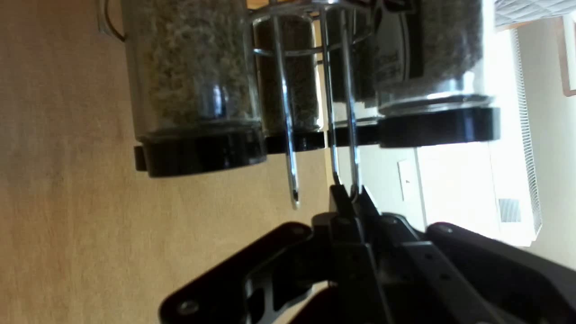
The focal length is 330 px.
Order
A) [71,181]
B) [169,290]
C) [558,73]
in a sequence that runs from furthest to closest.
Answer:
[558,73] > [169,290] > [71,181]

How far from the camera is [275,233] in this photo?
0.387 ft

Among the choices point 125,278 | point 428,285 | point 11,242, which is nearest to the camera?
point 428,285

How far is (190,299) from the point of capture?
87 millimetres

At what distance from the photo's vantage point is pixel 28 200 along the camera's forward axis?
0.258 m

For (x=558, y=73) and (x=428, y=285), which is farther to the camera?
(x=558, y=73)

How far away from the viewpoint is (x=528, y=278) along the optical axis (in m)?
0.097

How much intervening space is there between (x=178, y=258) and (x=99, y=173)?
0.123 meters

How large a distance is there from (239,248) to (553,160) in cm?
182.1

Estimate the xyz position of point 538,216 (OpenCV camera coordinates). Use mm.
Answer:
(1279, 267, 1702)

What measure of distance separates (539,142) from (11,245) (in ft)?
6.737

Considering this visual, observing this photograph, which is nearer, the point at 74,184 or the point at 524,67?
the point at 74,184

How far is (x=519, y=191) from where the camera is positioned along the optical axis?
1653 mm

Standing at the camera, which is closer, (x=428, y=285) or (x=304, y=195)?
(x=428, y=285)

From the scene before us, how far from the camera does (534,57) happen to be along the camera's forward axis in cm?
165.3

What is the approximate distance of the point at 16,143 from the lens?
0.253 m

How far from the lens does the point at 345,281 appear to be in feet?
0.285

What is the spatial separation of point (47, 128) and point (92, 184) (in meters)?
0.058

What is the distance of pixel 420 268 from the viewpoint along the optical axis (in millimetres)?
92

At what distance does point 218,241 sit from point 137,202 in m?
0.114

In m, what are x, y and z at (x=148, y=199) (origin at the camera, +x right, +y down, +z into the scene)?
(-0.144, 0.035, 0.335)

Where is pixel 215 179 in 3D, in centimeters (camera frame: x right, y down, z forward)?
(-9.1, 1.9, 40.2)

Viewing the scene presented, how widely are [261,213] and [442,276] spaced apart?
1.249ft
